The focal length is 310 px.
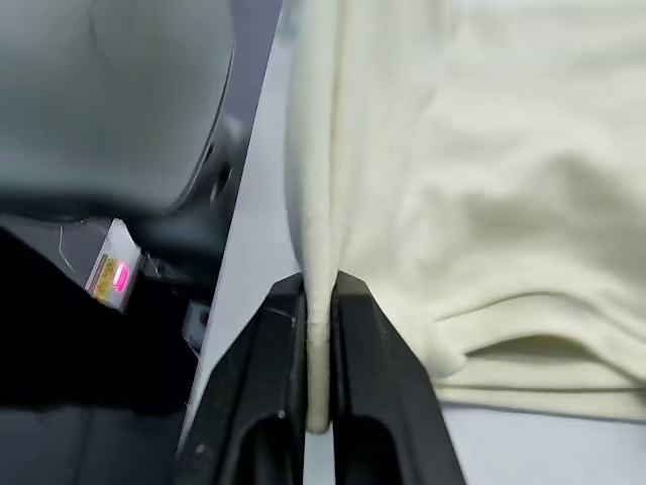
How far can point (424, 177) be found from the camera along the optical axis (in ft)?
0.47

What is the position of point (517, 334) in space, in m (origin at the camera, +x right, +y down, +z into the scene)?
(0.079, 0.031, 0.125)

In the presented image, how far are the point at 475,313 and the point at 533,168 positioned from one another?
0.08 meters

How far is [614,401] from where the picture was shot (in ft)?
0.41

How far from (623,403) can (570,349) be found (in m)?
0.03

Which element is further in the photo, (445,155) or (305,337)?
(445,155)

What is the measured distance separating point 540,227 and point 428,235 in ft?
0.17

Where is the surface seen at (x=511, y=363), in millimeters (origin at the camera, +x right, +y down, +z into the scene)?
(79, 44, 129)

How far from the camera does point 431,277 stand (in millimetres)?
131

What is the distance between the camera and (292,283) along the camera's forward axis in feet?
0.25

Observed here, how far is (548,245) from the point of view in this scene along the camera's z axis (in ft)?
0.45

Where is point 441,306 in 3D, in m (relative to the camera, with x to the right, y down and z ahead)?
(0.050, 0.020, 0.130)

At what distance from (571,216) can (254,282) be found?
163 millimetres

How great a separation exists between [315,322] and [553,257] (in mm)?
123

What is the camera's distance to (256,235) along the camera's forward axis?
0.19 metres

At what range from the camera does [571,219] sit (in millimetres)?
138

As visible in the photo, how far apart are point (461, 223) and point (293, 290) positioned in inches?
3.82

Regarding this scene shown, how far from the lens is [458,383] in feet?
0.43

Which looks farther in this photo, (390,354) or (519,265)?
(519,265)

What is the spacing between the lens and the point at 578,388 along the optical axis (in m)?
0.13

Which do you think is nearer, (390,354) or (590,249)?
(390,354)
